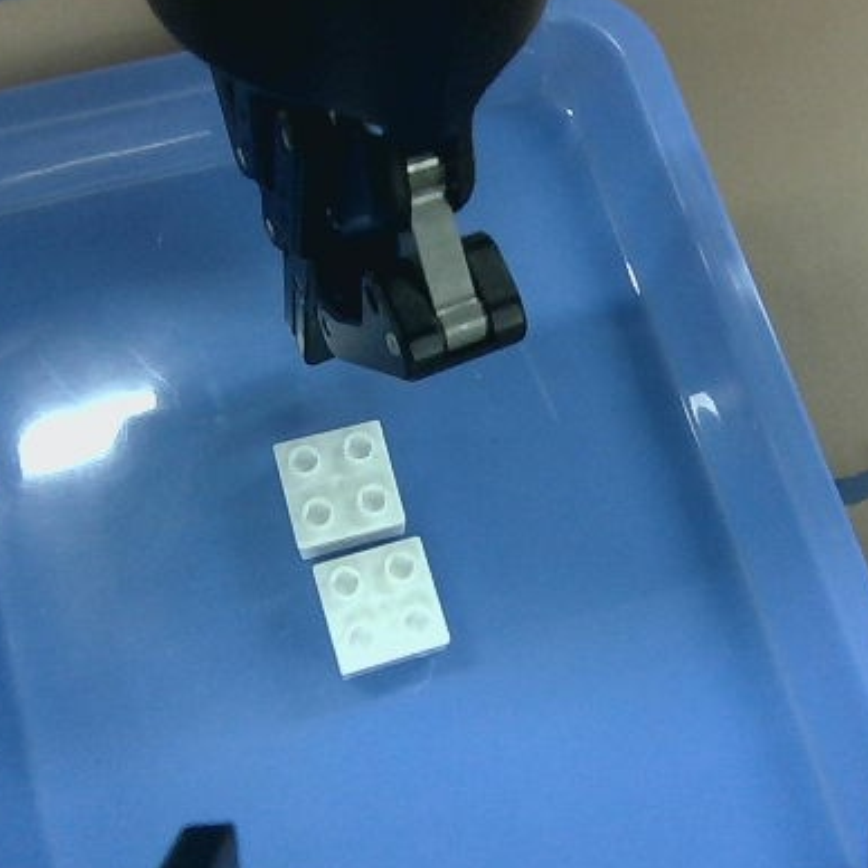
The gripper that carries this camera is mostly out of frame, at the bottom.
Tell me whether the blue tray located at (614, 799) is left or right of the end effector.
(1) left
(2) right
2
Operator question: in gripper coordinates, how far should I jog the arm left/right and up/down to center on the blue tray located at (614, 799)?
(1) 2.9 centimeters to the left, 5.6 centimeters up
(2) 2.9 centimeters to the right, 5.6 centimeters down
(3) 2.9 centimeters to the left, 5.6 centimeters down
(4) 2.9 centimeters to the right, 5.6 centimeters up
2
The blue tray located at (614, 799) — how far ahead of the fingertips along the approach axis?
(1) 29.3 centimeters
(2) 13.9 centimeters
2
